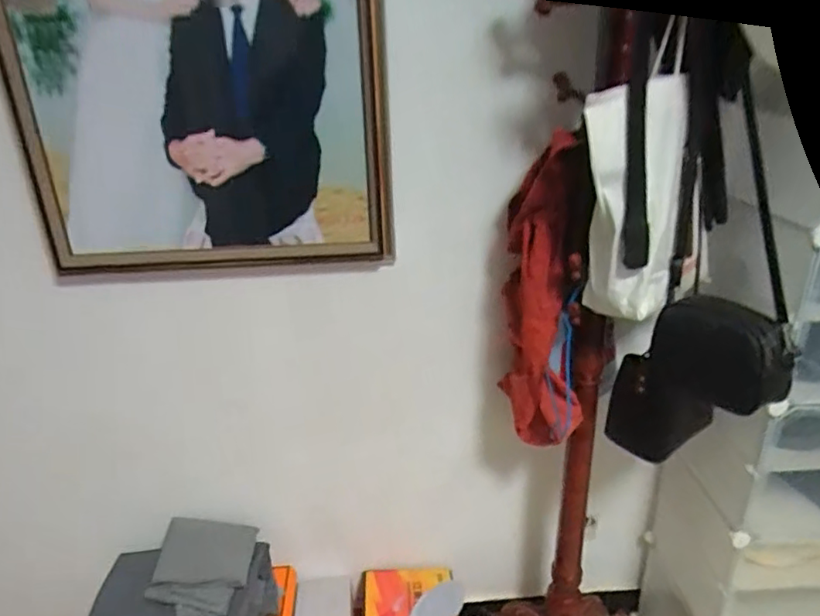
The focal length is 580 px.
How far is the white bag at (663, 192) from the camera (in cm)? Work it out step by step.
Opposite edges: (651, 79), (649, 317)
Real size ≈ 36.3 cm
Apparent size = √((651 − 649)² + (317 − 79)²) = 238 px
Distance = focal length × real size ÷ apparent size = 580 × 36.3 ÷ 238 = 88.5 cm
